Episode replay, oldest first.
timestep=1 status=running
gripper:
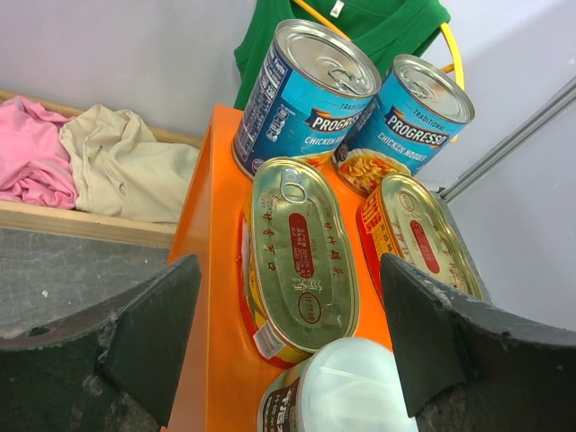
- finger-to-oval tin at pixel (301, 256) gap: 7.9 cm
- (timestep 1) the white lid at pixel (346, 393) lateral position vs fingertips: 2.6 cm to the right
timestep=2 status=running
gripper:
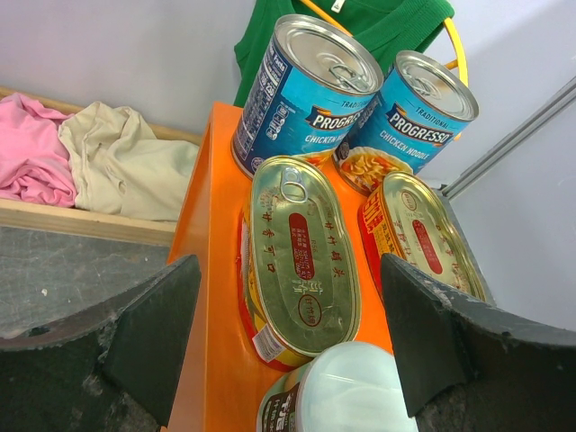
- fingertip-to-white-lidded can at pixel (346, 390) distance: 6.4 cm
